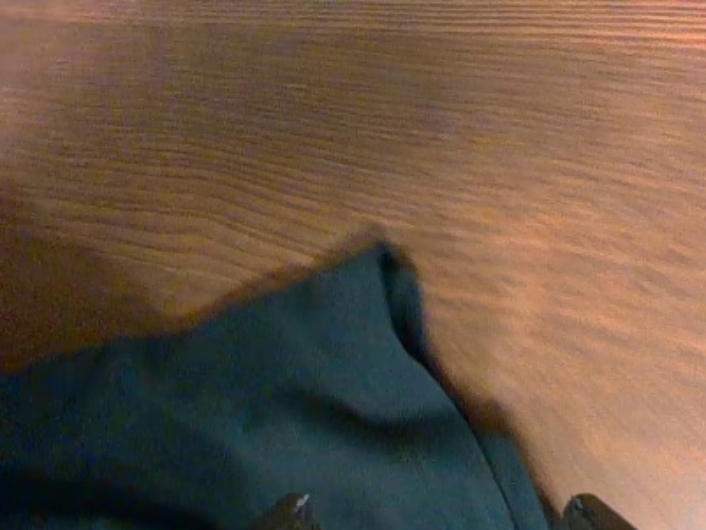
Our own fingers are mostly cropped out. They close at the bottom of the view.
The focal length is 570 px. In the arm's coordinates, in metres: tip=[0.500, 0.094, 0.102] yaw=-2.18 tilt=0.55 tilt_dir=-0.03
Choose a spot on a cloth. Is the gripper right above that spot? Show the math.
Cloth: at (80, 469)
Going straight down, the gripper lands at: (537, 424)
Error right in the image ≈ -0.193 m
Error up in the image ≈ -0.029 m
Image right, in the arm's axes = (cos(yaw), sin(yaw)) = (cos(-2.18), sin(-2.18)) = (-0.572, -0.820)
Image up, in the arm's axes = (-sin(yaw), cos(yaw)) = (0.820, -0.572)
Move = error right · image right + error up · image up = -0.193 · (-0.572, -0.820) + (-0.029) · (0.820, -0.572) = (0.087, 0.175) m
New position = tip + move = (0.500, 0.094) + (0.087, 0.175) = (0.587, 0.269) m
Length of the move = √(0.087² + 0.175²) = 0.195 m
Lined up (within 0.02 m)? 0.195 ≥ 0.02, so no
